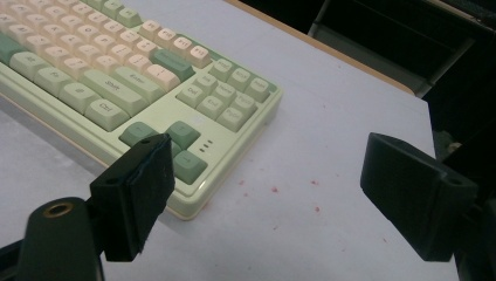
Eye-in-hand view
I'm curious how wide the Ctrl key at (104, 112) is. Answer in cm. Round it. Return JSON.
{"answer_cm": 2}

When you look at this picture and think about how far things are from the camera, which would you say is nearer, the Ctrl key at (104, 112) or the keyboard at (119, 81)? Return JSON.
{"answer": "Ctrl key"}

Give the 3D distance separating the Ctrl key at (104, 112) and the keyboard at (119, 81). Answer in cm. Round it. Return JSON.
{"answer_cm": 4}

